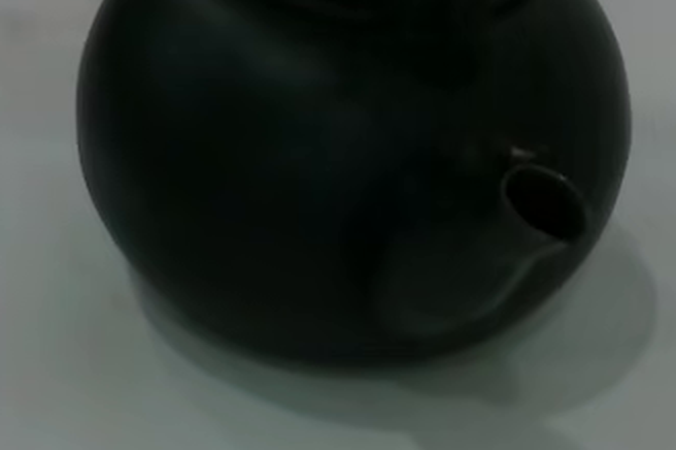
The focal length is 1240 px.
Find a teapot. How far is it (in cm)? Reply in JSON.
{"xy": [347, 137], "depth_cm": 25.0}
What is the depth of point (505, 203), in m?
0.204
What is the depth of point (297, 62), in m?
0.254
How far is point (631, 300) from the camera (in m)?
0.336
